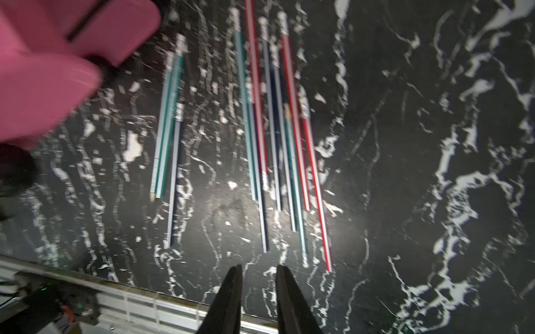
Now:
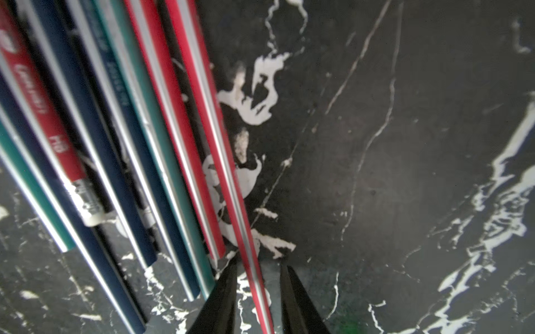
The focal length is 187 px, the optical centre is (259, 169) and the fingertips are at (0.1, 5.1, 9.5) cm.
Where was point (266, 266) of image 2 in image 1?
[328, 221]
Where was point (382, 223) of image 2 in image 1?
[385, 202]
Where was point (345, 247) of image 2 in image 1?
[368, 214]
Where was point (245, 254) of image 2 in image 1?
[320, 213]
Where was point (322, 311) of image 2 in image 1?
[360, 256]
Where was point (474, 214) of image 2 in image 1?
[437, 201]
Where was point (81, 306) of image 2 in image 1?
[244, 233]
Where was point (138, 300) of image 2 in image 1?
[267, 233]
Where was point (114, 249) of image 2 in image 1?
[266, 203]
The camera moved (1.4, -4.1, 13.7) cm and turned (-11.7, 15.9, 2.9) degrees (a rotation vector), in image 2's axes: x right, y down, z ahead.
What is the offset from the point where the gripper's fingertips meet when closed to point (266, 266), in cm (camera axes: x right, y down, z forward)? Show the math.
In image 1: (328, 221)
Lens distortion: small
With the camera's turn undone = (328, 221) rotated by (11.7, -15.9, -2.9) degrees = (273, 178)
Parallax in y = 178 - 266 = -88 px
Pixels from centre = 178 - 169 = 9 px
Depth = (focal length * move down - pixels from centre * move ahead) / parallax = (187 * (-4.1) - 9 * 13.7) / (-88) = (-766.7 - 123.3) / (-88) = -890 / (-88) = 10.1 cm
Right of the camera ≈ 0.4 cm
Down from the camera ≈ 4.9 cm
From the fingertips = (right, down, depth) - fingertips = (0.4, 4.9, 10.1) - (0.1, 5.1, 9.5) = (0.3, -0.2, 0.6) cm
Between the fingers? maybe
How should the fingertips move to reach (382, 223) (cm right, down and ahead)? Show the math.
In image 1: (385, 202)
Lens distortion: small
With the camera's turn undone = (385, 202) rotated by (11.7, -15.9, -2.9) degrees = (319, 157)
Parallax in y = 157 - 223 = -66 px
Pixels from centre = 157 - 169 = -12 px
Depth = (focal length * move down - pixels from centre * move ahead) / parallax = (187 * (-4.1) - (-12) * 13.7) / (-66) = (-766.7 - (-164.4)) / (-66) = -602.3 / (-66) = 9.1 cm
Right of the camera = (x - centre x) * depth / focal length = (382 - 259) * 9.1 / 187 = 6.0 cm
Down from the camera = (y - centre y) * depth / focal length = (223 - 169) * 9.1 / 187 = 2.6 cm
From the fingertips = (right, down, depth) - fingertips = (6.0, 2.6, 9.1) - (0.1, 5.1, 9.5) = (5.9, -2.5, -0.4) cm
Between the fingers? no
